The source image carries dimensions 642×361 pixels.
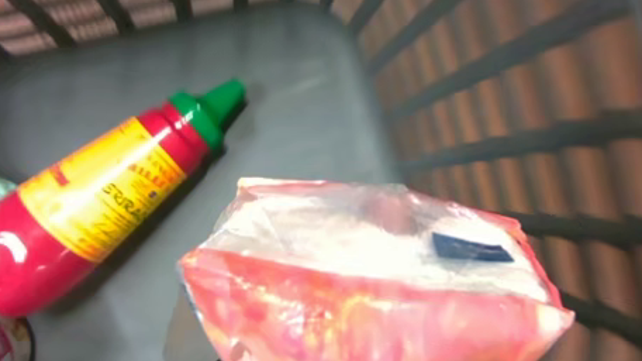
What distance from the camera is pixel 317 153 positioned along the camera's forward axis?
0.321 m

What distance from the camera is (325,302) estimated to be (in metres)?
0.062

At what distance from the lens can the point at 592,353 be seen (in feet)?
0.526

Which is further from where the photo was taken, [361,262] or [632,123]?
[632,123]

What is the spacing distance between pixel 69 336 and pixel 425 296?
312mm

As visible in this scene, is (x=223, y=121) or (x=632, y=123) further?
(x=223, y=121)

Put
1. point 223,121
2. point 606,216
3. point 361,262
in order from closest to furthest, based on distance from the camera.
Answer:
point 361,262 → point 606,216 → point 223,121

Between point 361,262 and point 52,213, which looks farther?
point 52,213

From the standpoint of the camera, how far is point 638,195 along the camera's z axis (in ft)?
0.417

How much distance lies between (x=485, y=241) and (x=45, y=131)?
31.1 centimetres

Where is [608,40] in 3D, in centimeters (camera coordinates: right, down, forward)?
(8.0, -3.9, 11.9)

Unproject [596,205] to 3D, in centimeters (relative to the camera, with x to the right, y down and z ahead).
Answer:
(9.2, 0.8, 14.4)

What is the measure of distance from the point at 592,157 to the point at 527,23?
0.049 meters

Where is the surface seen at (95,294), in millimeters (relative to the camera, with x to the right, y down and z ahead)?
(-145, 74, 308)

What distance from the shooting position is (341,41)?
314 mm

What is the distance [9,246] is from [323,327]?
0.802ft

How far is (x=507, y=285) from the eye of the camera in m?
0.065

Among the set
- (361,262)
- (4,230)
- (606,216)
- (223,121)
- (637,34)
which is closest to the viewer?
(361,262)

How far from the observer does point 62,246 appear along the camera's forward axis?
0.252 metres

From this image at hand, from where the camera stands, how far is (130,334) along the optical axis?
30.9 centimetres

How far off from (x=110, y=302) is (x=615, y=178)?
0.298 meters

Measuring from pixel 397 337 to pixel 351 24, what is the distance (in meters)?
0.269

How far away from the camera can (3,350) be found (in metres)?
0.270
